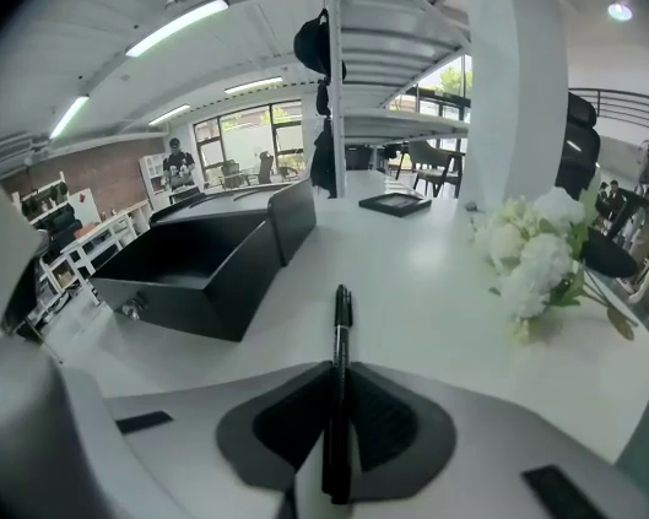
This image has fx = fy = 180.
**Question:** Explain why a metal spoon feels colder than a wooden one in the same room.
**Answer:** Metal conducts heat away from your hand faster than wood does.

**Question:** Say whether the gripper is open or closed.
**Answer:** The gripper is closed around a slim black object.

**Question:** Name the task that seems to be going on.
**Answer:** Moving a pen, perhaps into a box

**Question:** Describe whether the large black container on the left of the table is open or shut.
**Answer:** It is open at the top.

**Question:** In this picture, how far from the camera is the box located at (215, 313)?
**Answer:** 0.118m.

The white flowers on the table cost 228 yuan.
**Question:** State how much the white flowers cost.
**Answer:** 228 yuan

